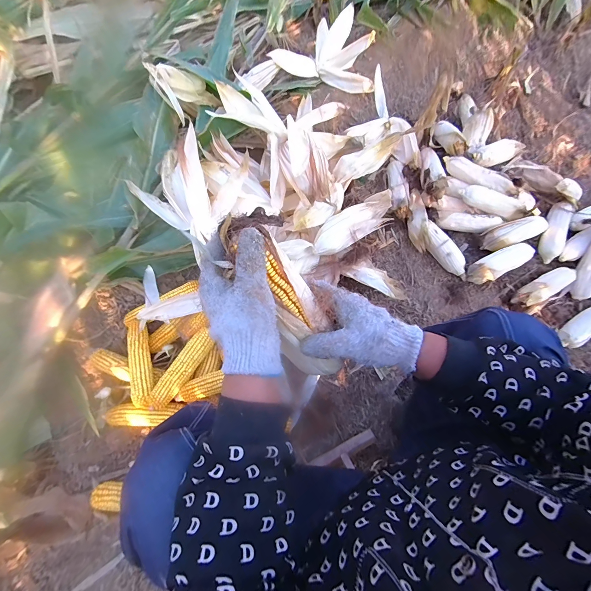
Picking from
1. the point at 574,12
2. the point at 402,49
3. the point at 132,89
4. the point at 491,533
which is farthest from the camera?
the point at 574,12

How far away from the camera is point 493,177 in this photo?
911 millimetres

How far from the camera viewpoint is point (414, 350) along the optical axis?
332 millimetres

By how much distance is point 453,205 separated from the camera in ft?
3.089

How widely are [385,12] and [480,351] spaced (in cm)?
156.2

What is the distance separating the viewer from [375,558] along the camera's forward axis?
22.6 centimetres

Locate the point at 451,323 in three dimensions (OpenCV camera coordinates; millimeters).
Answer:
(315, 56, 581)

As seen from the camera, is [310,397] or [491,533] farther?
[310,397]

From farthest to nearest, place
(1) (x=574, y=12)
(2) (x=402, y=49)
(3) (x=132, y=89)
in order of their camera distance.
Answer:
(1) (x=574, y=12)
(2) (x=402, y=49)
(3) (x=132, y=89)

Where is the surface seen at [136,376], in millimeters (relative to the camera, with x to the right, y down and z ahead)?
(-377, 191, 679)

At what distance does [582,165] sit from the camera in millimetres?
1069

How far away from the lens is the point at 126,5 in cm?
115.6

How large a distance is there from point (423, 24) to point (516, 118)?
516mm

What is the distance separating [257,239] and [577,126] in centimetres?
152.7

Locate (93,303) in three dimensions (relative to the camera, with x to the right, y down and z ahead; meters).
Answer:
(-0.535, 0.021, 0.759)

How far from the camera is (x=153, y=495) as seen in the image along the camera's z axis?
0.936 feet

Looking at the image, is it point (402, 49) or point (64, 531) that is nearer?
point (64, 531)

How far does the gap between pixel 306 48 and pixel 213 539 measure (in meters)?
1.526

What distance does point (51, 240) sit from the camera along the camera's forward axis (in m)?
0.717

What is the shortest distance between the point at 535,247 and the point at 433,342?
858mm

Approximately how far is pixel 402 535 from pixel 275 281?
266 mm

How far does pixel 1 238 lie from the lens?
0.664 meters

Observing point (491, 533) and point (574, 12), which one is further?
point (574, 12)
